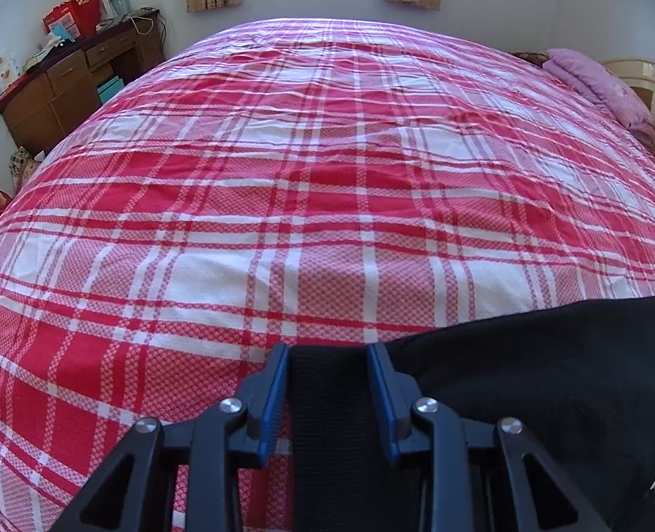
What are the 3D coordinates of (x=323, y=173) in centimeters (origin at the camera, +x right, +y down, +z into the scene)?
(-0.3, -6.5, 19.5)

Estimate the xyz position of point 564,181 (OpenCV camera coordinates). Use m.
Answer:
(0.259, -0.097, 0.227)

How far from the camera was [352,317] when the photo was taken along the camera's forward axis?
13.2 centimetres

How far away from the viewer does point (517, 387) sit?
106mm

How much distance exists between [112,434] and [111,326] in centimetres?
5.4

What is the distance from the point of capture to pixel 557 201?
0.662 feet

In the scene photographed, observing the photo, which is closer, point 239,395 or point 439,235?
point 239,395

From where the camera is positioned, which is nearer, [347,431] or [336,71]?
[347,431]

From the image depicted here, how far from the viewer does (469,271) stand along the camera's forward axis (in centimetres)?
15.1

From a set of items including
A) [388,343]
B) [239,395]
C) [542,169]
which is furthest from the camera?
[542,169]

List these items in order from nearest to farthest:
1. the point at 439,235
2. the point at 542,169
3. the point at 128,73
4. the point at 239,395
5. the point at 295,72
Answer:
the point at 239,395 → the point at 439,235 → the point at 542,169 → the point at 295,72 → the point at 128,73

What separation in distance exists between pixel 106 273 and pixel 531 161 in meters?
0.379

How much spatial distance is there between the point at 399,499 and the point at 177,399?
0.099m

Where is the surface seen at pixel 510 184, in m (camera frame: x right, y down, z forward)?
(0.157, -0.071, 0.204)

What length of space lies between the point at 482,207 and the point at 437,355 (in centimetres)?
12.2

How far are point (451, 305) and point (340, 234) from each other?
0.071m

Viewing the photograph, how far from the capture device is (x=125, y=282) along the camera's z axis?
13.0 centimetres

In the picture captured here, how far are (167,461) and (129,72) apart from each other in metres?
2.197

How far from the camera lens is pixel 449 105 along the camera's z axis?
293 mm

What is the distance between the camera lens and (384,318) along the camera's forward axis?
0.436 feet

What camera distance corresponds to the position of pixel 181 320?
0.400 feet

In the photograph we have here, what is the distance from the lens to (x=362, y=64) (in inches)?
14.58

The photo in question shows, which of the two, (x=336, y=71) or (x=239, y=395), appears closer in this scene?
(x=239, y=395)
